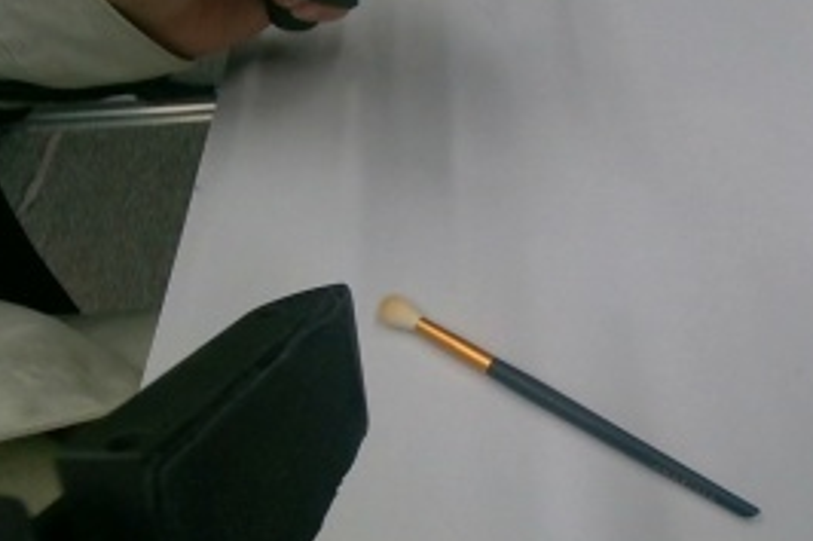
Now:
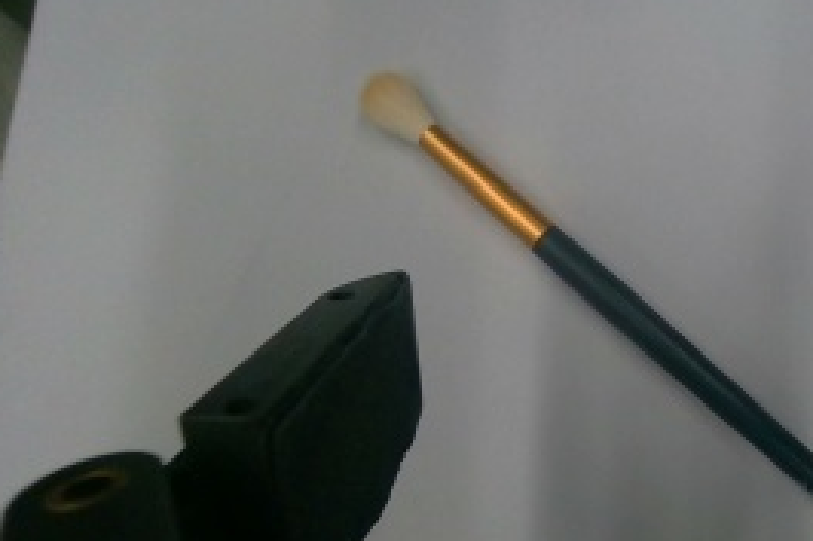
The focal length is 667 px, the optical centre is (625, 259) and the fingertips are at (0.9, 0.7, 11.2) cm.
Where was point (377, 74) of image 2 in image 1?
[388, 295]
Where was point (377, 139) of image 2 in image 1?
[387, 331]
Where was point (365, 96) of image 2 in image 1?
[381, 306]
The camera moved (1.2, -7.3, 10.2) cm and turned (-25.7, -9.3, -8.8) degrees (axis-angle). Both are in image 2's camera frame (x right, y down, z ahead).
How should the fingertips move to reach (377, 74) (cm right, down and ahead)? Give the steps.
Match in image 1: (388, 295)
Lens distortion: small
With the camera's turn undone = (388, 295) rotated by (25.7, 9.3, 8.8) degrees = (511, -44)
Parallax in x = 511 - 377 = 134 px
Pixels from centre = 511 - 625 = -114 px
Depth = (focal length * move right - pixels from centre * move ahead) / parallax = (667 * 1.2 - (-114) * 10.2) / 134 = (800.4 - (-1162.8)) / 134 = 1963.2 / 134 = 14.7 cm
Right of the camera = (x - centre x) * depth / focal length = (377 - 625) * 14.7 / 667 = -5.5 cm
Down from the camera = (y - centre y) * depth / focal length = (74 - 259) * 14.7 / 667 = -4.1 cm
From the fingertips = (right, down, depth) - fingertips = (-5.5, -4.1, 14.7) - (0.9, 0.7, 11.2) = (-6.4, -4.8, 3.5) cm
Between the fingers? no
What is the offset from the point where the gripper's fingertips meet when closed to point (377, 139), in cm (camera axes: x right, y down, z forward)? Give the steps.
Match in image 1: (387, 331)
Lens distortion: small
With the camera's turn undone = (387, 331) rotated by (25.7, 9.3, 8.8) degrees = (509, -4)
Parallax in y = -4 - 139 = -143 px
Pixels from centre = -4 - 259 = -263 px
Depth = (focal length * move down - pixels from centre * move ahead) / parallax = (667 * (-7.3) - (-263) * 10.2) / (-143) = (-4869.1 - (-2682.6)) / (-143) = -2186.5 / (-143) = 15.3 cm
Right of the camera = (x - centre x) * depth / focal length = (377 - 625) * 15.3 / 667 = -5.7 cm
Down from the camera = (y - centre y) * depth / focal length = (139 - 259) * 15.3 / 667 = -2.8 cm
From the fingertips = (right, down, depth) - fingertips = (-5.7, -2.8, 15.3) - (0.9, 0.7, 11.2) = (-6.6, -3.5, 4.1) cm
Between the fingers? no
